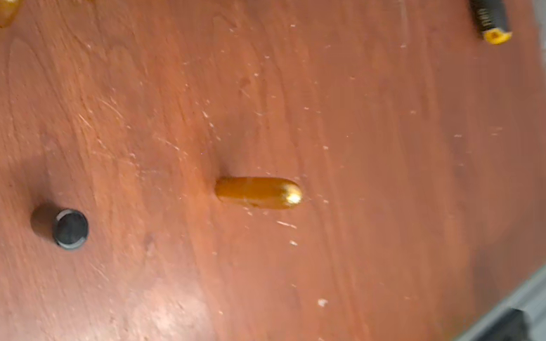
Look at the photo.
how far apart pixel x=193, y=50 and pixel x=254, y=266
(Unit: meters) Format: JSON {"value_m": 0.157}
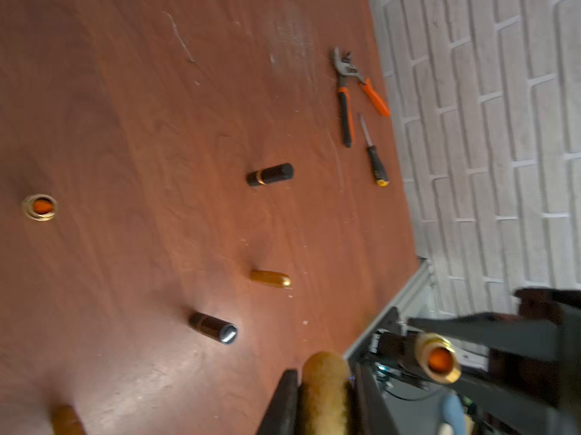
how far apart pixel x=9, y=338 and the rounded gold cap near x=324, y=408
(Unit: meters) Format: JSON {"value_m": 0.329}
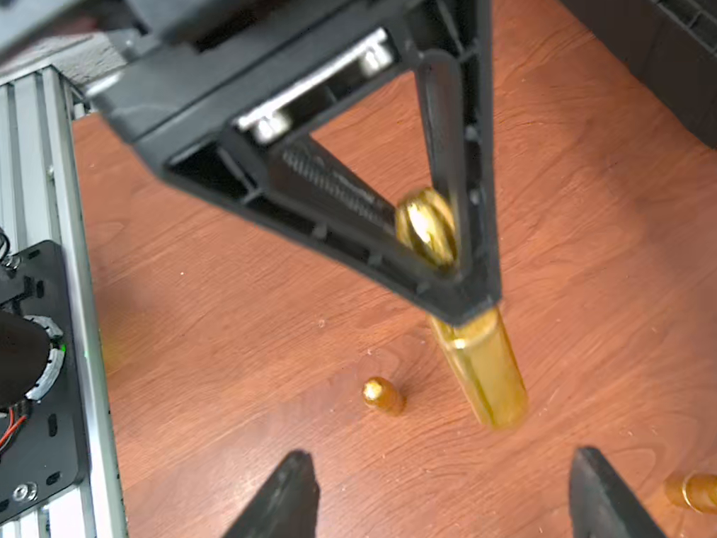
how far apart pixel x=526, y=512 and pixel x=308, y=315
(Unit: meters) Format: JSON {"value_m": 0.208}
